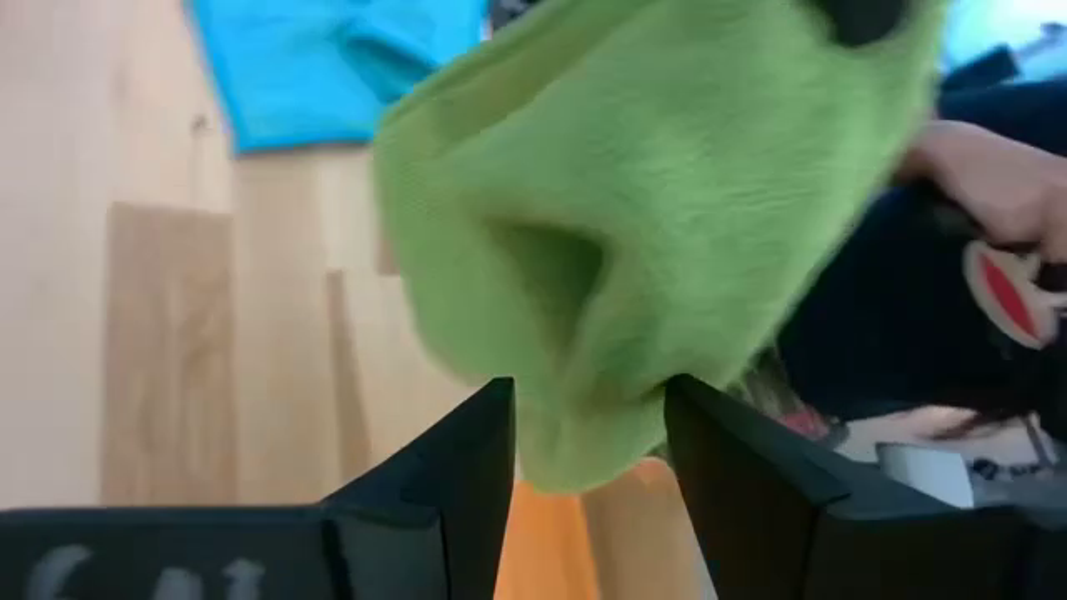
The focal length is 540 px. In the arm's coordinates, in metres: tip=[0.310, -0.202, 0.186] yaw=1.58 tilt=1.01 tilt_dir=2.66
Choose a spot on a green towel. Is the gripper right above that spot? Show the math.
Green towel: at (636, 164)
Spot straight below the gripper: (570, 406)
Error right in the picture ≈ -0.018 m, after correcting for the viewing angle (in raw pixels, the point is right of the landing spot)
Error up in the picture ≈ 0.029 m
Picture right, in the arm's axes = (cos(yaw), sin(yaw)) = (cos(1.58), sin(1.58)) = (-0.009, 1.000)
Picture up, in the arm's axes = (-sin(yaw), cos(yaw)) = (-1.000, -0.009)
Move = error right * picture right + error up * picture up = -0.018 * (-0.009, 1.000) + 0.029 * (-1.000, -0.009) = (-0.029, -0.018) m
Goal = tip + move = (0.310, -0.202) + (-0.029, -0.018) = (0.281, -0.220) m
Length of the move = sqrt((-0.029)^2 + (-0.018)^2) = 0.034 m
Lined up (within 0.02 m)? 0.034 >= 0.02, so no
